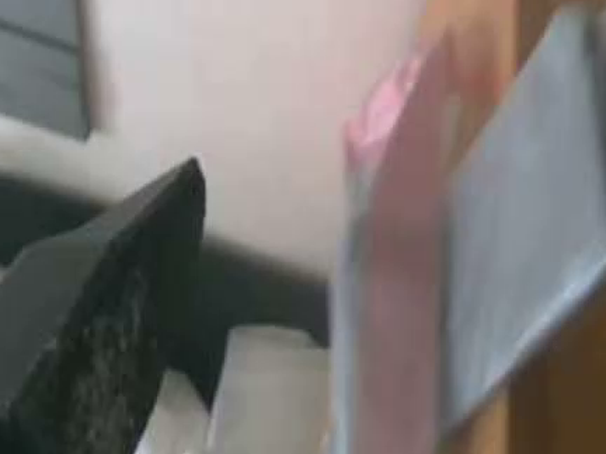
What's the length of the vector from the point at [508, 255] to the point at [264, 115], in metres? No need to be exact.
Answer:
0.41
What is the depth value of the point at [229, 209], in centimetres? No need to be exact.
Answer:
65
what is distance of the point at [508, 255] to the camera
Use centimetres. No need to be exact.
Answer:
16
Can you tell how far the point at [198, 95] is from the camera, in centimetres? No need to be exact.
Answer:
56
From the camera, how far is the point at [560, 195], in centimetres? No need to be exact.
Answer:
14
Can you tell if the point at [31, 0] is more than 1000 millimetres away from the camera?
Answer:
no
